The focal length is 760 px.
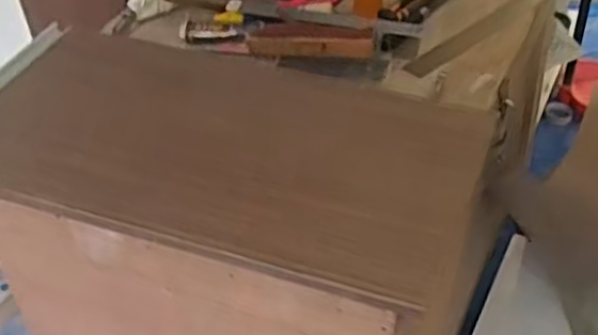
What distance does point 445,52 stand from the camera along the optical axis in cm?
119.4

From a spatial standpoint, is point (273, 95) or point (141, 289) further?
point (141, 289)

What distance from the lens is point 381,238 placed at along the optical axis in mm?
910

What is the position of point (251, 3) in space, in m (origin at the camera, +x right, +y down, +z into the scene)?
(-0.076, -0.265, 1.236)

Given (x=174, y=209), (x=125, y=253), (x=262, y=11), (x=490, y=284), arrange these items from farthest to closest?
(x=490, y=284) > (x=262, y=11) > (x=125, y=253) > (x=174, y=209)

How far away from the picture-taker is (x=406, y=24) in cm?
124.0

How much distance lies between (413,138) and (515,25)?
0.41m

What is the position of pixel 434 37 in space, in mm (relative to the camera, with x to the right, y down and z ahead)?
(218, -210, 1214)

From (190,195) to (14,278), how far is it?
460mm

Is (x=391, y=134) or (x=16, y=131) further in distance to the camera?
(x=16, y=131)

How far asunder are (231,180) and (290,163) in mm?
75

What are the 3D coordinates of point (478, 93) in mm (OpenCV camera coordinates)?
(266, -110, 1107)

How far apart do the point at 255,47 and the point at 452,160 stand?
0.38 metres

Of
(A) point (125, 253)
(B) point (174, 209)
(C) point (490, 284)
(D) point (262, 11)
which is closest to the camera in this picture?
(B) point (174, 209)

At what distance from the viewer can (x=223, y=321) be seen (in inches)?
42.16

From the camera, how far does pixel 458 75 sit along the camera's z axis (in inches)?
44.69

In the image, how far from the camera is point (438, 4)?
50.52 inches

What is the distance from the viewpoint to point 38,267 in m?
1.20

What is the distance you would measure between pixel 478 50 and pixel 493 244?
548mm

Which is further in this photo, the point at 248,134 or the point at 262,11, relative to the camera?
the point at 262,11

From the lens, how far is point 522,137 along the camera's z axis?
1.59m

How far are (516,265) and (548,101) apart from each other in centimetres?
79.4

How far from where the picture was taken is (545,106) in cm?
218.2
